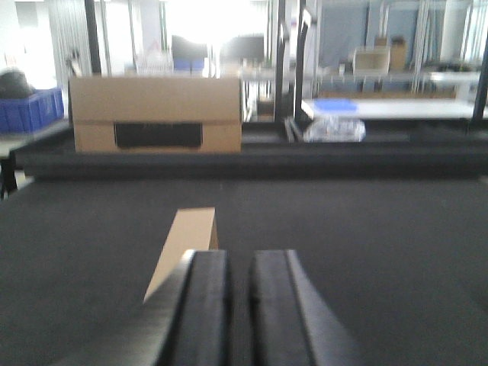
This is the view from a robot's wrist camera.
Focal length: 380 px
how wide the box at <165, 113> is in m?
Just about 0.2 m.
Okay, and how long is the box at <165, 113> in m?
0.5 m, roughly.
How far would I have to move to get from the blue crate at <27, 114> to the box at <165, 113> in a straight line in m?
Just about 0.9 m.
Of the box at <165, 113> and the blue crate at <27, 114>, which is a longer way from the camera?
The more distant is the blue crate.
